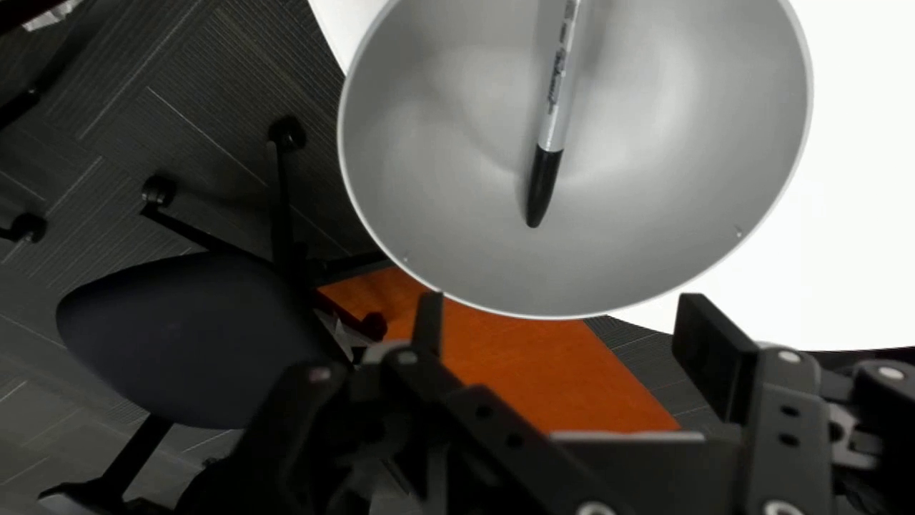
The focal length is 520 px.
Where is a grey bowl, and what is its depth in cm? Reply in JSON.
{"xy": [694, 99], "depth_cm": 22.6}
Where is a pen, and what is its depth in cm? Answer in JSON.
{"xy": [557, 109], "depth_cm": 24.2}
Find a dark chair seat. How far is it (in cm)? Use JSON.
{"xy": [191, 326], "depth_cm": 85.6}
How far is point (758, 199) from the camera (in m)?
0.21
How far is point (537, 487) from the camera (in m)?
0.07
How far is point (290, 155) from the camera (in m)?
1.13
